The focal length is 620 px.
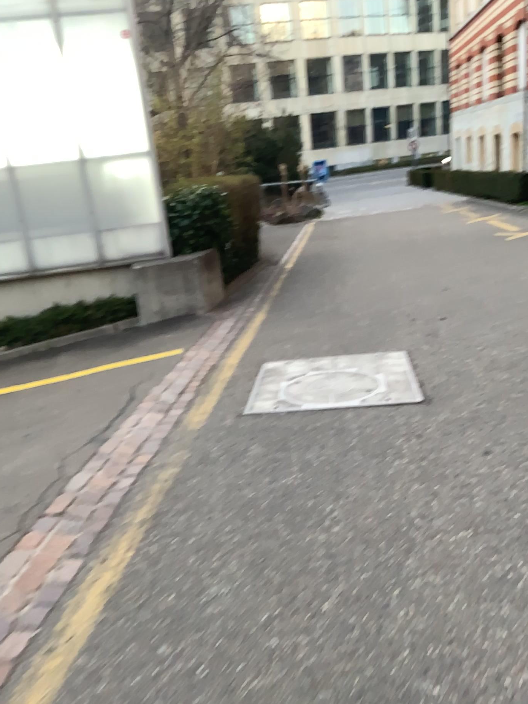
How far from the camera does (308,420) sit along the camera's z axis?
361 cm

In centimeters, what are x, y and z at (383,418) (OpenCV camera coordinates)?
(68, 38, 353)

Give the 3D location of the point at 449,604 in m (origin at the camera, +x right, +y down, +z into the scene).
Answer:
(0.60, 0.82, 1.99)

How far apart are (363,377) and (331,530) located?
180 cm

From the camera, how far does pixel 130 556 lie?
8.19 ft

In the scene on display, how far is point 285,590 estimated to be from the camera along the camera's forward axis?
217 cm

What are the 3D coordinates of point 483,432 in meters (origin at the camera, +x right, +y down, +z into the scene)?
(1.13, 0.41, 3.17)

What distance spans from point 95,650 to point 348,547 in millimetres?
969

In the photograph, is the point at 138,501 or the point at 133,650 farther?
the point at 138,501

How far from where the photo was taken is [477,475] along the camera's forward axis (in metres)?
2.76

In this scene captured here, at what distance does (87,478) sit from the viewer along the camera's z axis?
3.16 meters

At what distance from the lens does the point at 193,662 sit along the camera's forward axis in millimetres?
1892

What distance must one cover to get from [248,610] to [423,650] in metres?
0.59

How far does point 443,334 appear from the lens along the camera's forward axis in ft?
16.0

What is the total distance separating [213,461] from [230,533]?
0.71 meters

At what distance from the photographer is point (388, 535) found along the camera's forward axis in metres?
2.40

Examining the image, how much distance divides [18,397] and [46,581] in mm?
2740

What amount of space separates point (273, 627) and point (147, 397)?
2539 millimetres

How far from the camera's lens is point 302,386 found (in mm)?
4142
